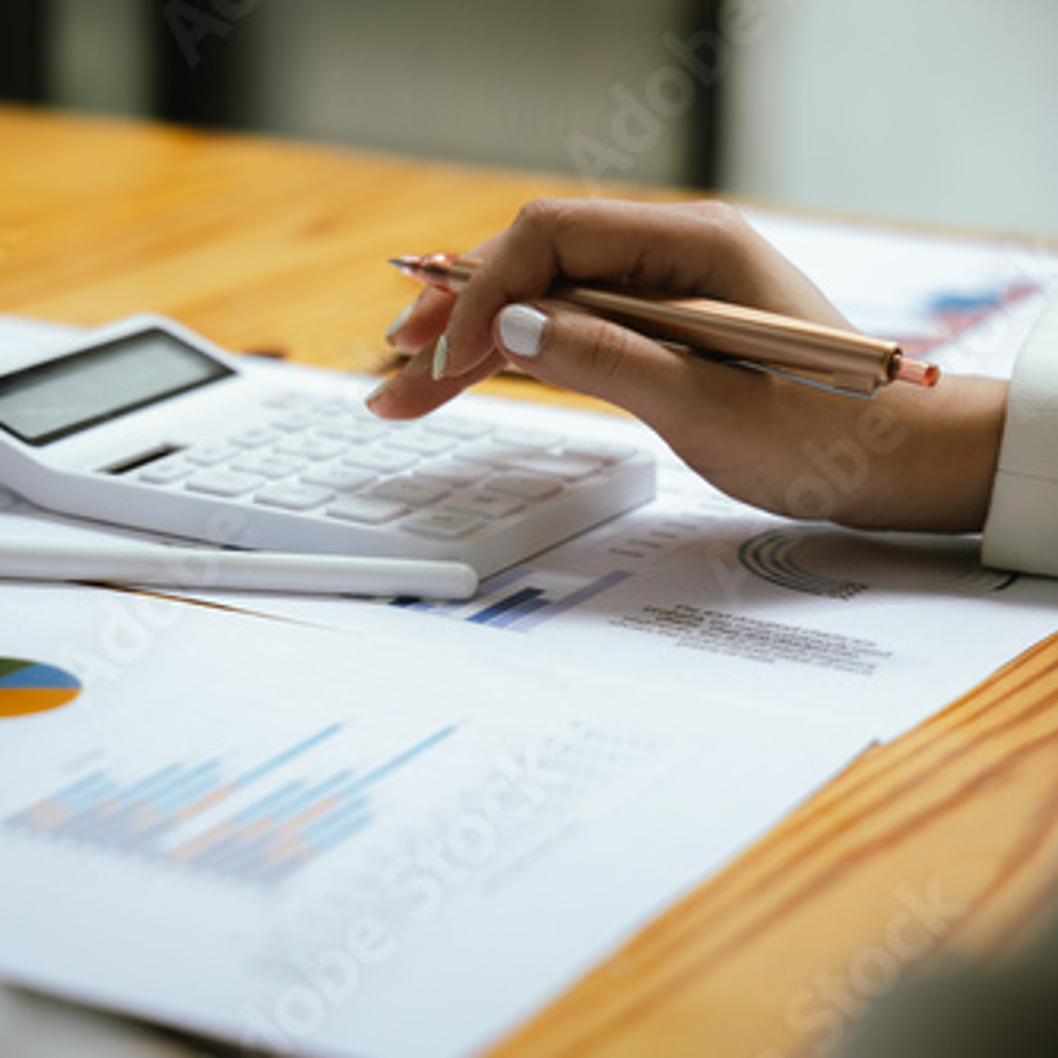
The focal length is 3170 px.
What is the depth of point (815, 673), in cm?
65.1
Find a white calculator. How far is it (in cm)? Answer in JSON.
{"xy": [270, 454], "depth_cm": 74.6}
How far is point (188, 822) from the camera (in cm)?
58.9
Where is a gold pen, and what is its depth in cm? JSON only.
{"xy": [723, 331], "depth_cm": 71.5}
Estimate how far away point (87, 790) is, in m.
0.600
